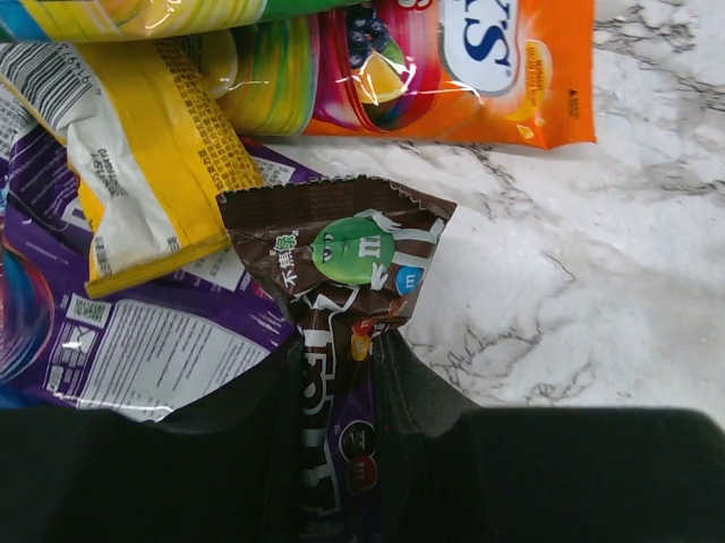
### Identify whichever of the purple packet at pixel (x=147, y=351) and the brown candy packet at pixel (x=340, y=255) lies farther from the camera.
the purple packet

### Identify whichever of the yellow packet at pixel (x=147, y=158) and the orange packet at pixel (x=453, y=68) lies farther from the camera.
the orange packet

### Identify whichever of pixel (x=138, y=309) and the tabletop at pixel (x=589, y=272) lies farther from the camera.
the tabletop at pixel (x=589, y=272)

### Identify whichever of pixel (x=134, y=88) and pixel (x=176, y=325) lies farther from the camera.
pixel (x=176, y=325)

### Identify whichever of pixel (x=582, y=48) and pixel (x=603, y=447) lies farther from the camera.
pixel (x=582, y=48)

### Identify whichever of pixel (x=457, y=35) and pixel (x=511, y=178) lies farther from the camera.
pixel (x=511, y=178)

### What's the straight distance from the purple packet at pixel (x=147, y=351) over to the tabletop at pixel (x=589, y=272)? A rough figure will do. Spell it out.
seventeen centimetres

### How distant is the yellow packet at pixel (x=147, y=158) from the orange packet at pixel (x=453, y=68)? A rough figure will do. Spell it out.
ten centimetres

